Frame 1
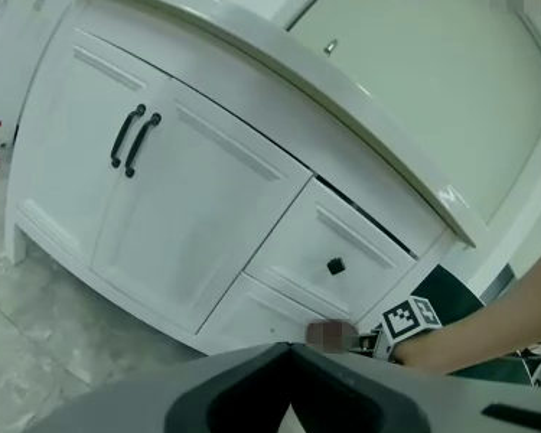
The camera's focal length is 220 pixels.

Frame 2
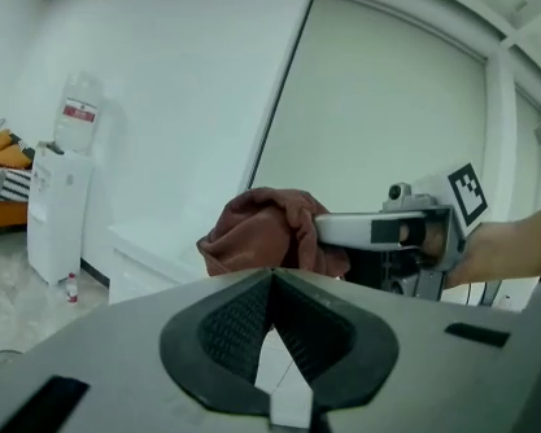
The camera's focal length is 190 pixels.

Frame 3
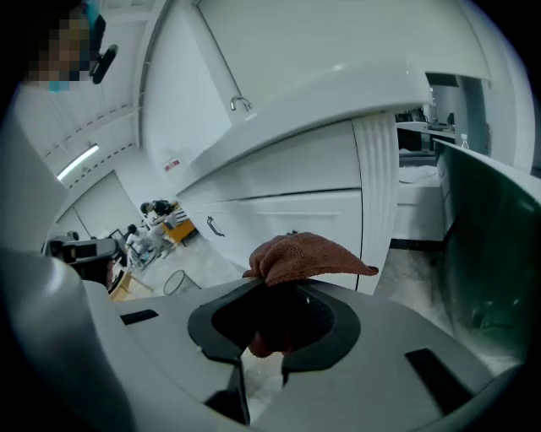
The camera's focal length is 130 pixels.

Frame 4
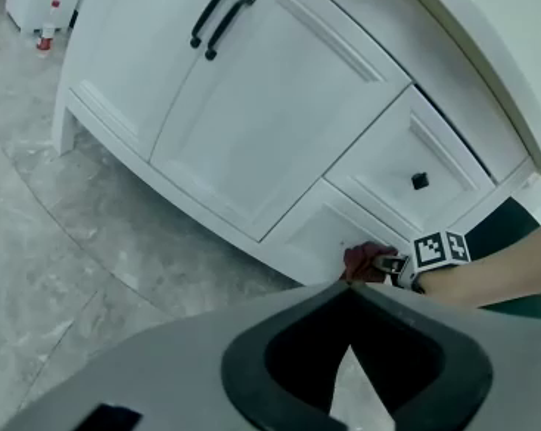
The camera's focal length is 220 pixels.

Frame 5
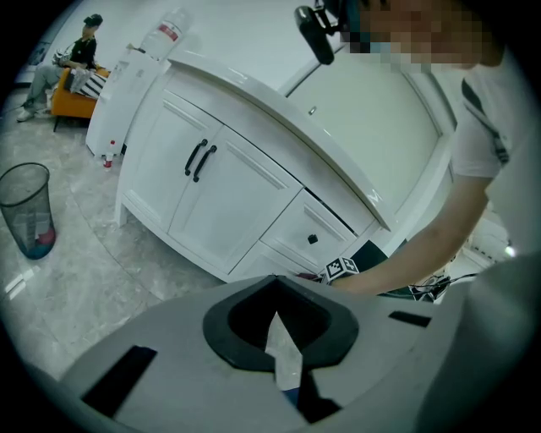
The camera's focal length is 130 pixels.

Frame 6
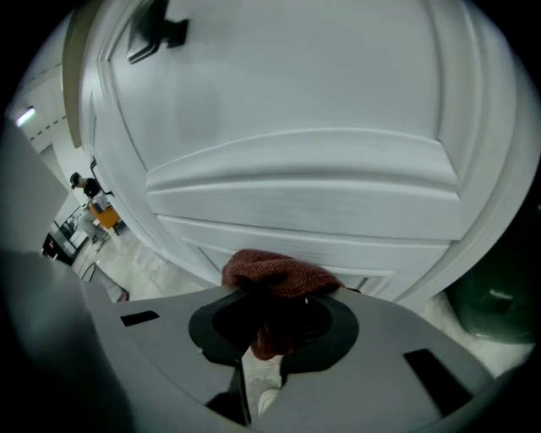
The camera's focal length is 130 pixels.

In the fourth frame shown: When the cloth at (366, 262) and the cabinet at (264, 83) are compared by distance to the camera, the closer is the cabinet.
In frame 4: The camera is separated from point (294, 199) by 0.43 meters.
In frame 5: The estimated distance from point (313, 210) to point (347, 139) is 0.61 meters.
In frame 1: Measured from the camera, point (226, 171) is 0.36 meters away.
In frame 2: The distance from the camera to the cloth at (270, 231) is 0.15 meters.
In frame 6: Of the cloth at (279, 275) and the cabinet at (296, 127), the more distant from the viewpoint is the cloth.
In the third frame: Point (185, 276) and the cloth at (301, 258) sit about 1.10 meters from each other.
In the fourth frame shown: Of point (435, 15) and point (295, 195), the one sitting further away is point (295, 195).
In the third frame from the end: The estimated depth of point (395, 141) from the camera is 0.31 meters.
